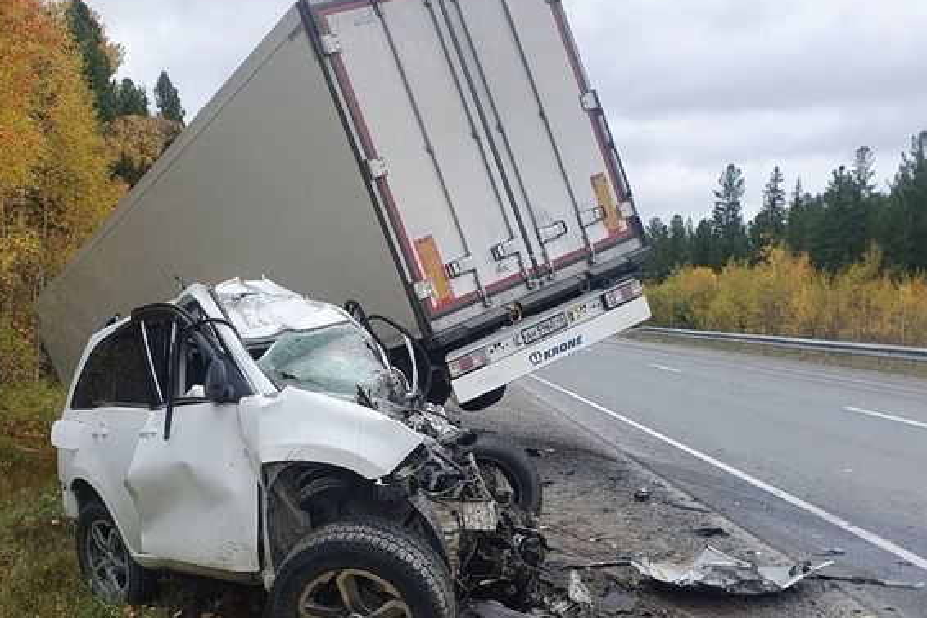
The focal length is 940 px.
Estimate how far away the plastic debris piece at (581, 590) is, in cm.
538.3
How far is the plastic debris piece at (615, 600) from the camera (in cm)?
542.8
